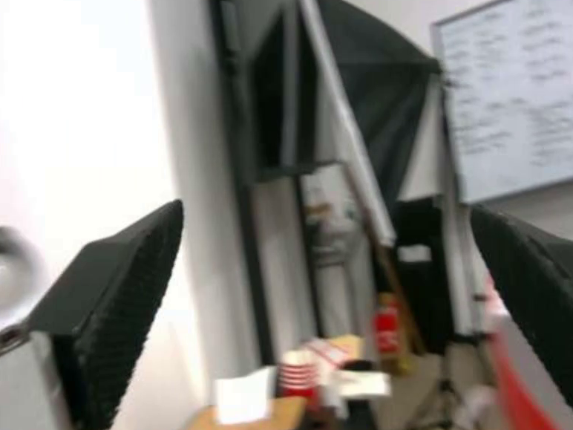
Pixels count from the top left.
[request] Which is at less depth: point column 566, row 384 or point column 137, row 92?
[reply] Point column 566, row 384
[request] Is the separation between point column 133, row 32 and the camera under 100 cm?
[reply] Yes
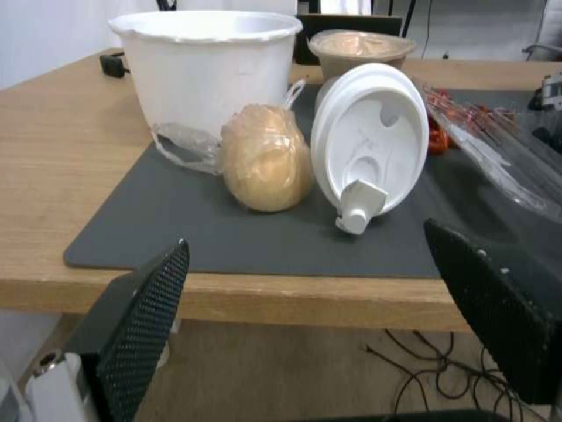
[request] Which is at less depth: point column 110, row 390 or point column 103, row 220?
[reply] Point column 110, row 390
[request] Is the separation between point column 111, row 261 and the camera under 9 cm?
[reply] No
